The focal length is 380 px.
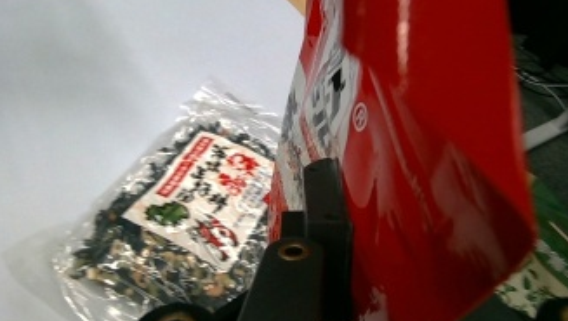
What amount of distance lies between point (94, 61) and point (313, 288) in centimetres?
48.0

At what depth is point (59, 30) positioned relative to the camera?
1.588 feet

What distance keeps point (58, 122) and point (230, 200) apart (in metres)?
0.207

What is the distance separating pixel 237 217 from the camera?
33.5 cm

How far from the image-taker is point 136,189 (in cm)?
34.5

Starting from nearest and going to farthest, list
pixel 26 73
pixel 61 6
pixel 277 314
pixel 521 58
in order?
1. pixel 277 314
2. pixel 26 73
3. pixel 61 6
4. pixel 521 58

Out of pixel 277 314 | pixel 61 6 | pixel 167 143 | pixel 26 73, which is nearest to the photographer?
pixel 277 314

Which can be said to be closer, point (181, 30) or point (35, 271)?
point (35, 271)

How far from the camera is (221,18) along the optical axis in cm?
54.7

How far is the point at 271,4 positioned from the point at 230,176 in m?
0.345

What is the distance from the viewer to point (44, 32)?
0.479 meters

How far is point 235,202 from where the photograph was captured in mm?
344

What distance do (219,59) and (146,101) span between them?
11.3 cm

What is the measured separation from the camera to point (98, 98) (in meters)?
0.428

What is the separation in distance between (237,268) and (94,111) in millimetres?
240

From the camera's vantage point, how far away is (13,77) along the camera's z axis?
42.9 cm

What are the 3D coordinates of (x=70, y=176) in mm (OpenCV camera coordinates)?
(-201, 15, 366)

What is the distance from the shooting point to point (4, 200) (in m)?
0.345

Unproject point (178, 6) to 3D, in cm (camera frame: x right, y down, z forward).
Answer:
(-15.1, -22.2, 55.0)

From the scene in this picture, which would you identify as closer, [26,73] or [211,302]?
[211,302]

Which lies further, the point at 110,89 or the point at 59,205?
the point at 110,89

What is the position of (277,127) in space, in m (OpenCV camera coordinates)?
(-0.007, -0.037, 0.421)

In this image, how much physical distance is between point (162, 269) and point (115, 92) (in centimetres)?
23.1
